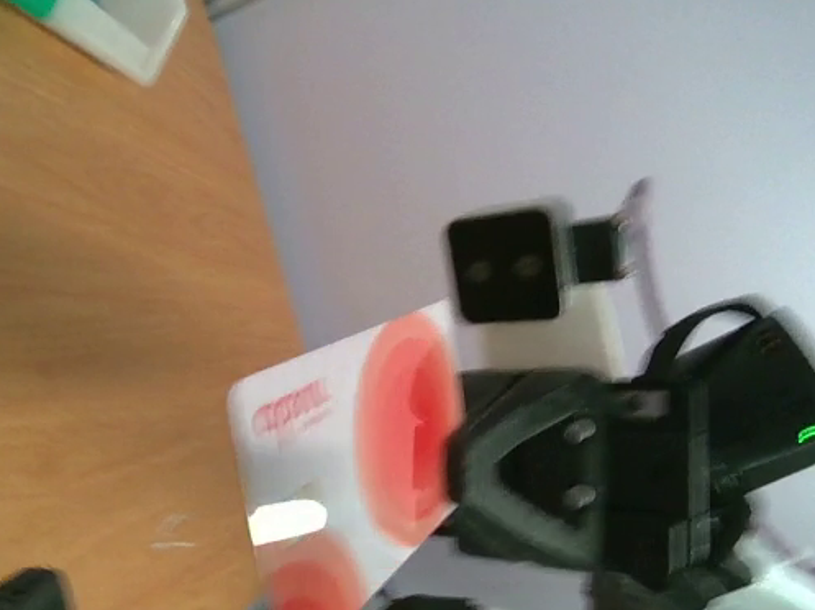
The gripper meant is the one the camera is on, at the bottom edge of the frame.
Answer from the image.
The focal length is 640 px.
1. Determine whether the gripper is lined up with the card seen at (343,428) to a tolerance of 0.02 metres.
Yes
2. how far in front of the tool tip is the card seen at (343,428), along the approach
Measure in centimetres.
About 3.7 centimetres
